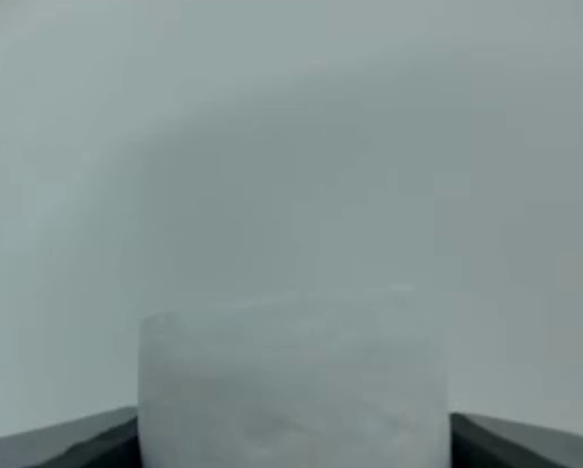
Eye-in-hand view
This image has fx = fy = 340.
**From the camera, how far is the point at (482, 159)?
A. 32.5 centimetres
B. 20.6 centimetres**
B

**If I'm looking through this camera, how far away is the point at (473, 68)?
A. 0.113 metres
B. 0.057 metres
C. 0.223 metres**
C

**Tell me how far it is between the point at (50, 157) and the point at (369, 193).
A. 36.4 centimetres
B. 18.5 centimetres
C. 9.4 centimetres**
A

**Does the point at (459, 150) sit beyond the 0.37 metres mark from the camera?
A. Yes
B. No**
B

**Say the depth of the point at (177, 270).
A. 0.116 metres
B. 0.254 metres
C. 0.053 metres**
B

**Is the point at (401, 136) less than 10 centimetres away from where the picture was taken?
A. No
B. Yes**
A

